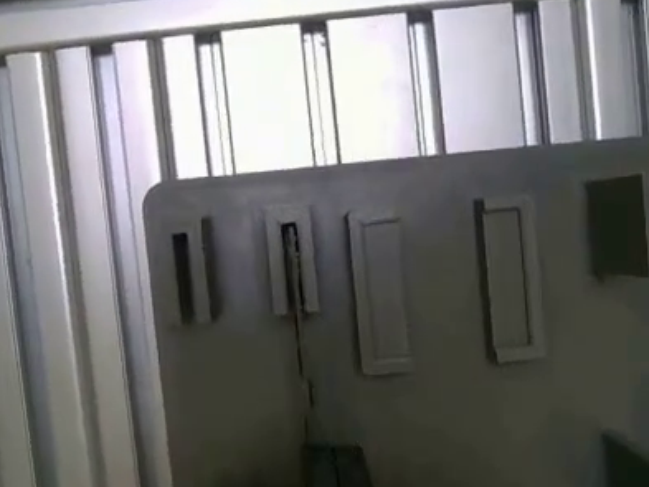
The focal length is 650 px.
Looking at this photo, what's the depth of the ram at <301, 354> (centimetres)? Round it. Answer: 24 cm
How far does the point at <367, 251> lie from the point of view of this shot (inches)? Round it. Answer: 9 in
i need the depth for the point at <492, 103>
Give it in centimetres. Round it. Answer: 25 cm
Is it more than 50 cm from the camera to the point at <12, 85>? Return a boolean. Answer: False
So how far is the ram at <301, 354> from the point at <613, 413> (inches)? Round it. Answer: 5 in
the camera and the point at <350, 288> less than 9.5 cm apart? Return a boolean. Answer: False
